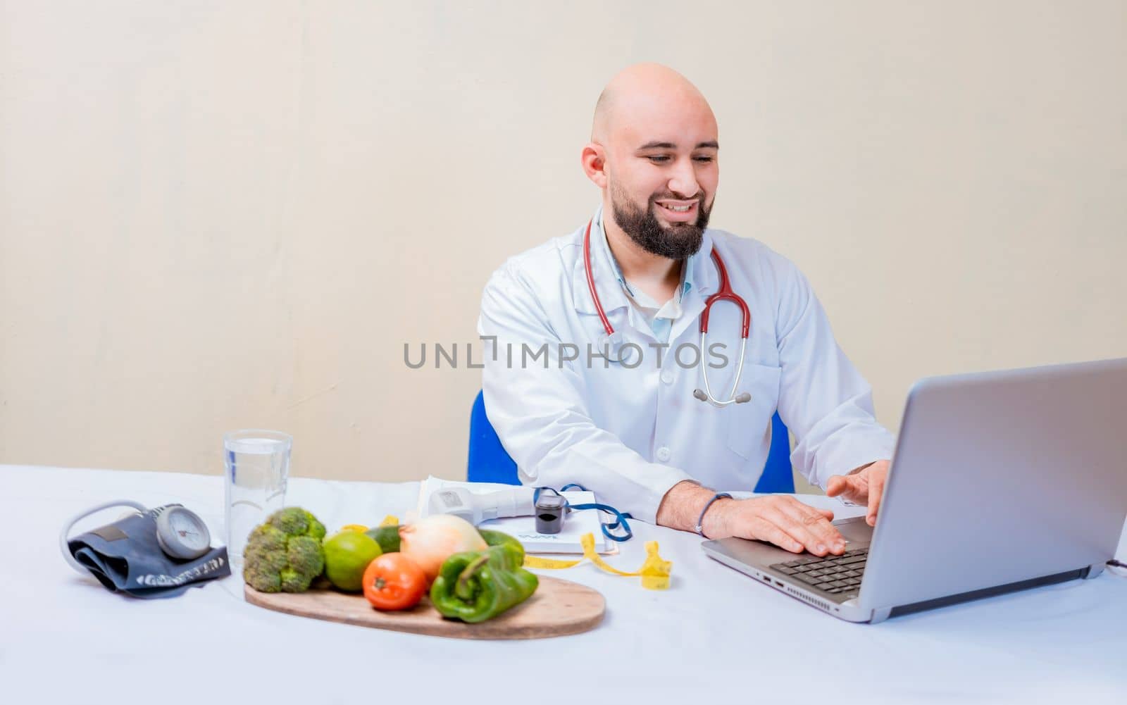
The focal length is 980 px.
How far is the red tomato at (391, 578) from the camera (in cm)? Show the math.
Endpoints: (362, 582), (428, 582)
Actual size: about 7.2 cm
Apparent size = 428 - 362 = 66 px
Distance from the camera = focal length * actual size / apparent size = 980 * 7.2 / 66 = 106.9 cm
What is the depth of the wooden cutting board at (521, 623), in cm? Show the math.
Endpoints: (255, 605), (603, 596)
Actual size: about 37.5 cm
Apparent size = sqrt((603 - 255)^2 + (605 - 596)^2) = 348 px
Distance from the camera = focal length * actual size / apparent size = 980 * 37.5 / 348 = 105.6 cm
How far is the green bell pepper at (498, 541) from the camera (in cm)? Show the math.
Endpoints: (479, 533), (524, 548)
Actual size: about 5.7 cm
Apparent size = sqrt((524 - 479)^2 + (548 - 533)^2) = 47 px
Distance from the camera = focal length * actual size / apparent size = 980 * 5.7 / 47 = 118.9 cm
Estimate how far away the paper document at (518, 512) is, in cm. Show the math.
Endpoints: (417, 503), (614, 520)
Actual size: about 28.1 cm
Apparent size = sqrt((614 - 417)^2 + (520 - 503)^2) = 198 px
Distance from the camera = focal length * actual size / apparent size = 980 * 28.1 / 198 = 139.1 cm
